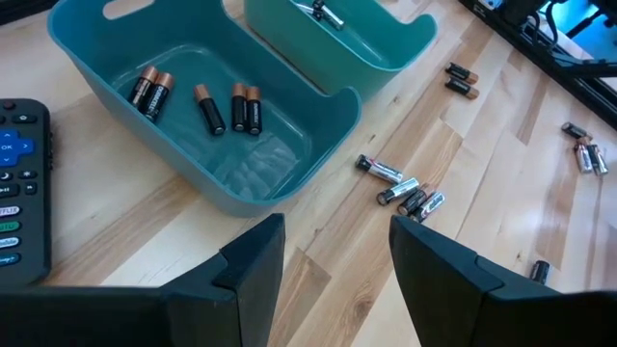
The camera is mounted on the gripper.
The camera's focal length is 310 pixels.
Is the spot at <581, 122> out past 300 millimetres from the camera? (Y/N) Y.
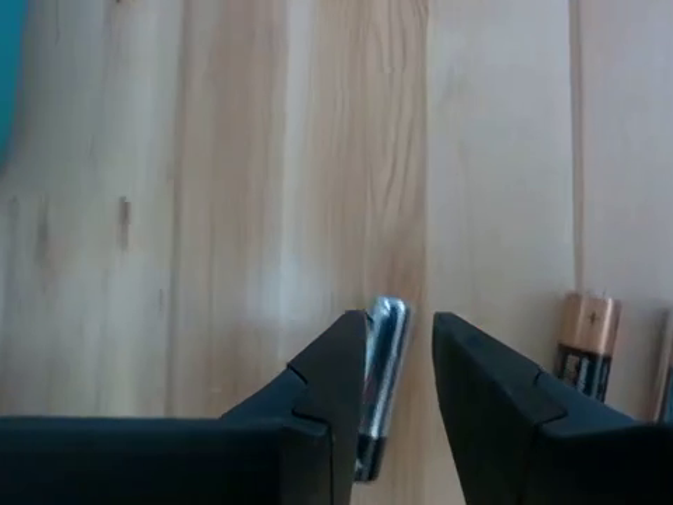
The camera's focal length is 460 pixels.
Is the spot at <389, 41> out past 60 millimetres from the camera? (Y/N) Y.
